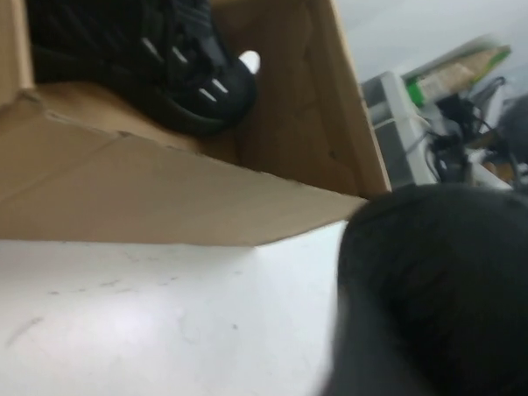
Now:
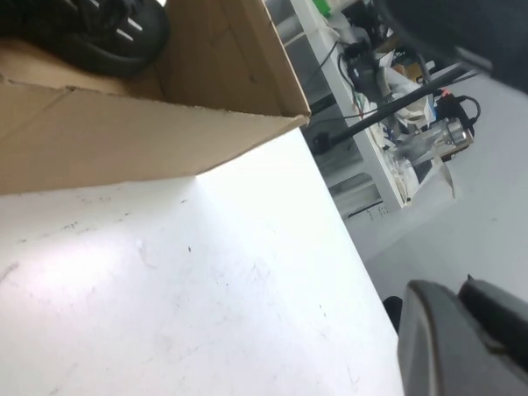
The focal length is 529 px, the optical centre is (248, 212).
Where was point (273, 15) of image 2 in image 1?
[365, 95]
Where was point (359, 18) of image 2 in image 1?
[453, 112]
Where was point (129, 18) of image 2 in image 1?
[214, 79]
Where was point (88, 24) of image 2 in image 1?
[171, 78]
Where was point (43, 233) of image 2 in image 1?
[78, 287]
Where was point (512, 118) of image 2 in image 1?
out of view
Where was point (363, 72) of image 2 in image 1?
[451, 165]
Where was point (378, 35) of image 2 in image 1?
[471, 131]
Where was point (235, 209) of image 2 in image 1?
[293, 290]
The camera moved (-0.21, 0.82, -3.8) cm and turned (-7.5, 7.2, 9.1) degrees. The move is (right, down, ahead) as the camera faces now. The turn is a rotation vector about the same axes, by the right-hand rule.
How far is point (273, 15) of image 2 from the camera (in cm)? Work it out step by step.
Same point in image 1: (365, 95)
Lens distortion: small
Corrected for the turn = (365, 95) rotated by (7.5, -7.2, -9.1) degrees = (274, 10)
Disparity in y = 10 - 15 = -5 px, too small to triangulate
Depth by eye ≈ 132.8 cm
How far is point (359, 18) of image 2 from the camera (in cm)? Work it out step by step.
Same point in image 1: (453, 112)
Lens distortion: small
Corrected for the turn = (453, 112) rotated by (7.5, -7.2, -9.1) degrees = (362, 17)
Disparity in x = 362 - 359 = 3 px, too small to triangulate
Depth by eye ≈ 150.9 cm
